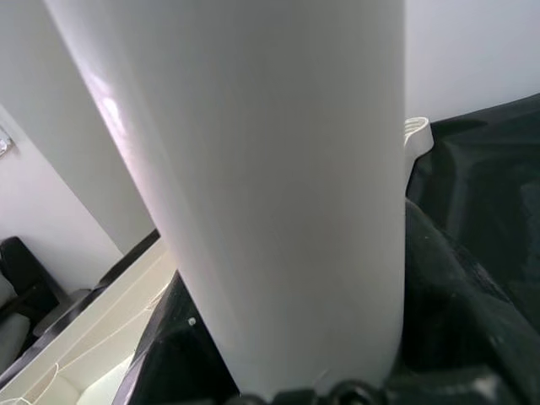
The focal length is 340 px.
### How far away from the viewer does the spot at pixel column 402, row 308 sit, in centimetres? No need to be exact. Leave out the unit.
6

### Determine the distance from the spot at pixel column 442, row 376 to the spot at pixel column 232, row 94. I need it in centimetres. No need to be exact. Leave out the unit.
6

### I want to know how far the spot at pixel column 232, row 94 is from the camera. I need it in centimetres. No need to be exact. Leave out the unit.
5

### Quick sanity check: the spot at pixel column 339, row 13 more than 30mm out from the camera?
yes

